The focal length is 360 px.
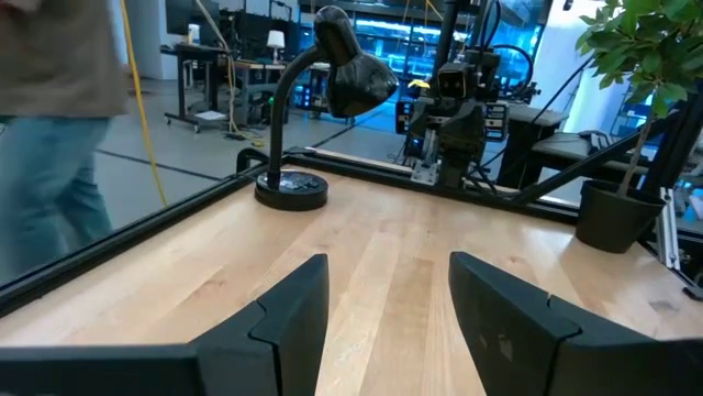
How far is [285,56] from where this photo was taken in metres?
5.441

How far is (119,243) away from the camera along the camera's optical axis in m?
0.405

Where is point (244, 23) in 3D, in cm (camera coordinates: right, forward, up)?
(-146.3, 470.0, 236.3)

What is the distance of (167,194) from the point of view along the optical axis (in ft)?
8.478

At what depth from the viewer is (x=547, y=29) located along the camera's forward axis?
3.609 m

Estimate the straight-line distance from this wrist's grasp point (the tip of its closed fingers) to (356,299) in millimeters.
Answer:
293

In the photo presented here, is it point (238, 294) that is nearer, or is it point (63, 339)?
point (63, 339)

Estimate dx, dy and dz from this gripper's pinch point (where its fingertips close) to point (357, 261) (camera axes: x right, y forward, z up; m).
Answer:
(-0.006, 0.353, -0.058)

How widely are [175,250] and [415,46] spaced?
503.4 cm

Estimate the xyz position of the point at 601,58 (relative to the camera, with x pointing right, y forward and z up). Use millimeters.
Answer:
(385, 548, 222)

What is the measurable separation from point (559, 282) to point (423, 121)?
0.305m

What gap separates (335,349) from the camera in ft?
1.046

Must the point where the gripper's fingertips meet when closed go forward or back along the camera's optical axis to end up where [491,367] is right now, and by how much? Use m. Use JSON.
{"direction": "back", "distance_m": 0.028}

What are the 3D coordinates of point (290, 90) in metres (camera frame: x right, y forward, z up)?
(-0.103, 0.572, 0.178)

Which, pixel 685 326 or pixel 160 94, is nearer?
pixel 685 326

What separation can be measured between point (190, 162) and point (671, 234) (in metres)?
3.403

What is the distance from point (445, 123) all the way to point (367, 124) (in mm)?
4824

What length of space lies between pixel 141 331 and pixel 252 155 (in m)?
0.486

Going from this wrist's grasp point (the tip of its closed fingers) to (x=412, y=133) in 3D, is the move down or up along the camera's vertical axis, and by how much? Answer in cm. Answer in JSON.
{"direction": "up", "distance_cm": 12.3}

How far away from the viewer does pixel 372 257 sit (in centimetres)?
47.4

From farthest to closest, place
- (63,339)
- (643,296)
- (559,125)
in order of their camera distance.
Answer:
1. (559,125)
2. (643,296)
3. (63,339)

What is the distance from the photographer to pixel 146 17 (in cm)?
515.7

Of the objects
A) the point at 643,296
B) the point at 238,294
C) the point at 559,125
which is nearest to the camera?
the point at 238,294

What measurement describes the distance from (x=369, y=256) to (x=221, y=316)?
8.10 inches

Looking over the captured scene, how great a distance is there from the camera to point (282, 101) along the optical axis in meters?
0.572

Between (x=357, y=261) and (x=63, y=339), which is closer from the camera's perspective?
(x=63, y=339)

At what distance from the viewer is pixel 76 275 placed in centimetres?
35.6
